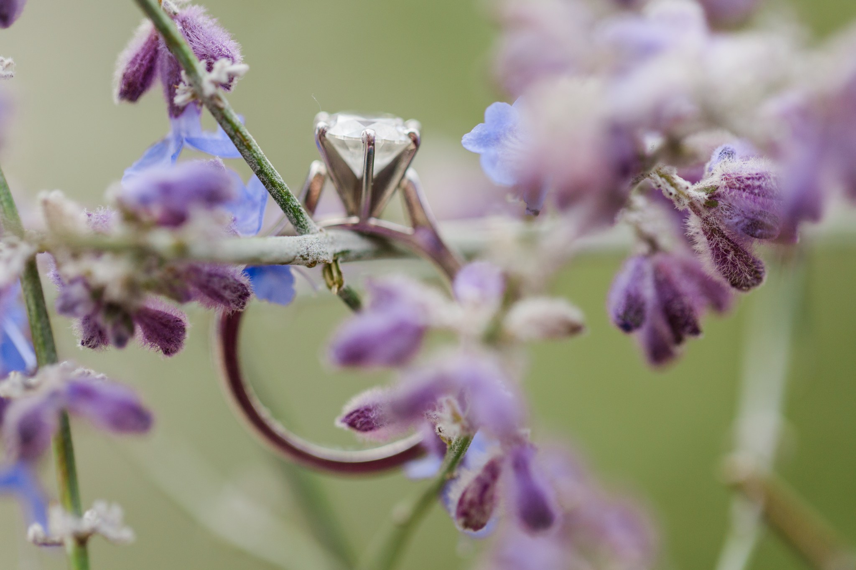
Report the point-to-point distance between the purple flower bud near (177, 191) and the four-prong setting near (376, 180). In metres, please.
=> 0.020
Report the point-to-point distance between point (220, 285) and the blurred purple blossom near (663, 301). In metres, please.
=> 0.036
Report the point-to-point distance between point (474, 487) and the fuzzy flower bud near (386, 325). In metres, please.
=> 0.017
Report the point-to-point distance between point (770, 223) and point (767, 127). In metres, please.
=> 0.008
